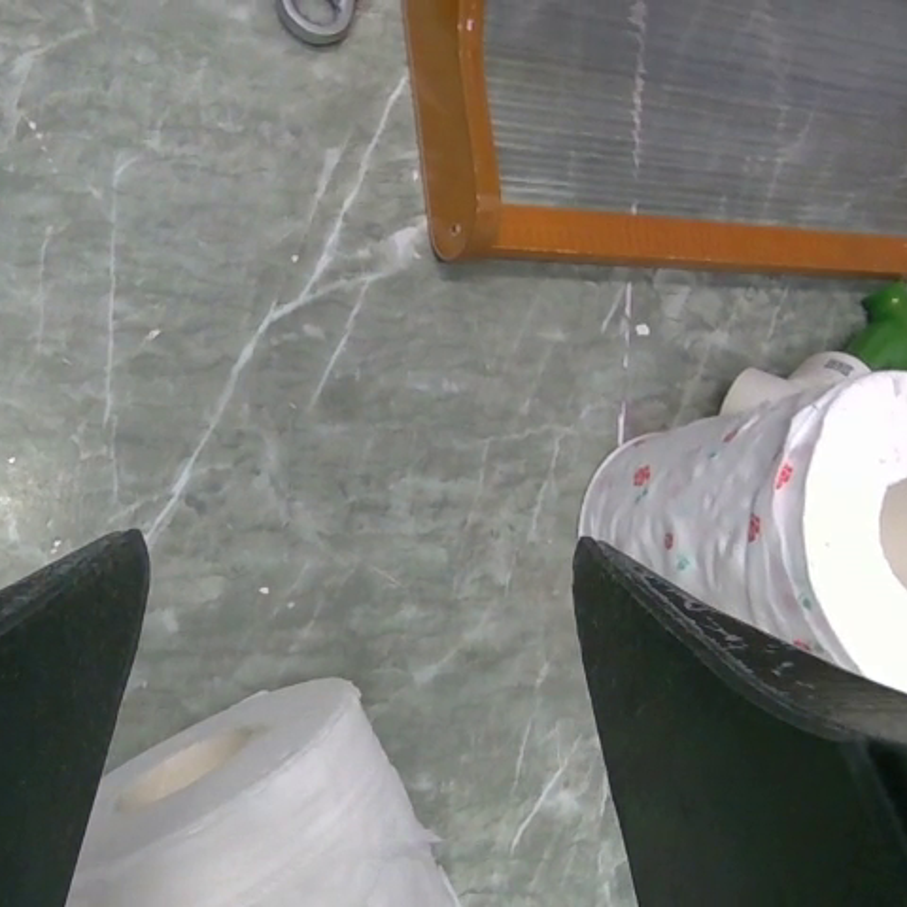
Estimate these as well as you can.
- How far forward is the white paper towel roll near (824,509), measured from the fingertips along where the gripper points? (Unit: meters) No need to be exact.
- Estimated 0.06 m.
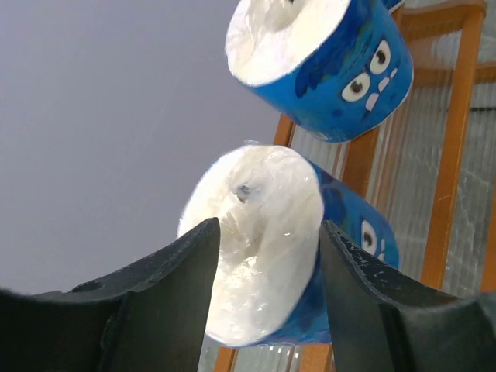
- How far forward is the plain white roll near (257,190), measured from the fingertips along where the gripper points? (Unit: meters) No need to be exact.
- Estimated 0.03 m.
